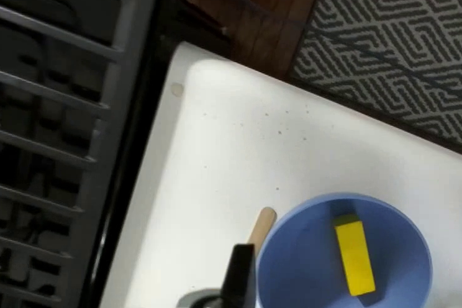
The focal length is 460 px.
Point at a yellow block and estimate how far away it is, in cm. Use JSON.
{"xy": [354, 254], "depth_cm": 46.8}
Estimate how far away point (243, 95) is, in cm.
44.3
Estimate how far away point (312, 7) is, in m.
1.277
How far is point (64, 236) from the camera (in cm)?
46.9
